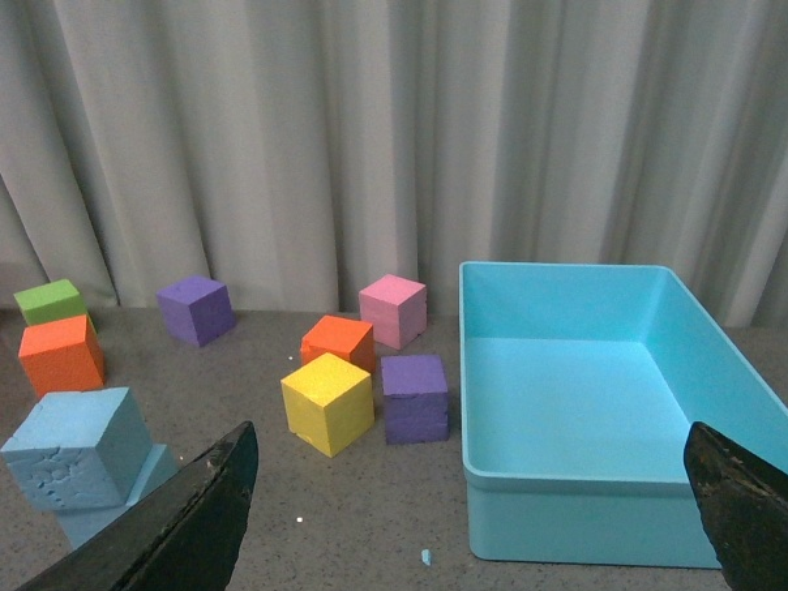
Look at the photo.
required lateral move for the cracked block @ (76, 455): left
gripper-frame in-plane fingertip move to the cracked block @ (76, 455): left by 9 inches, then down by 7 inches
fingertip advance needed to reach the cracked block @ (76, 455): 6 inches
